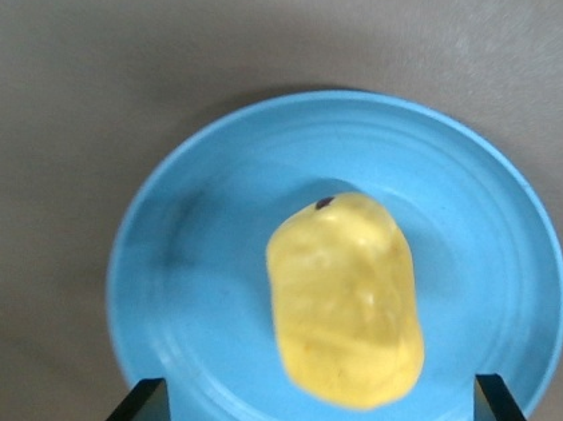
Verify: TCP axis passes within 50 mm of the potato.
yes
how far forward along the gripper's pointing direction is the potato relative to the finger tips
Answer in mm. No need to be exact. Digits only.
30
